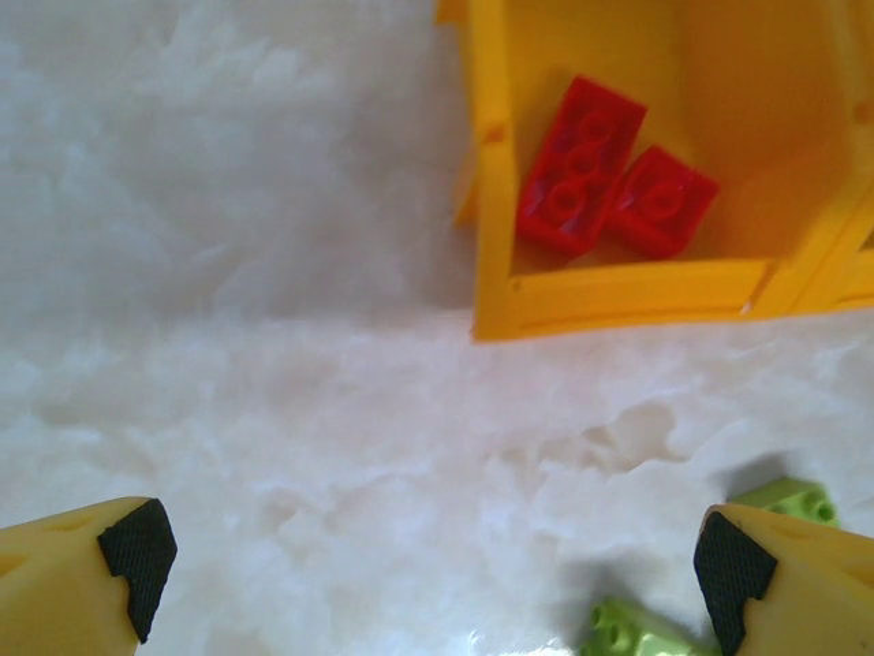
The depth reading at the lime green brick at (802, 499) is 8 inches.
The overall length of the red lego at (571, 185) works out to 3 inches.
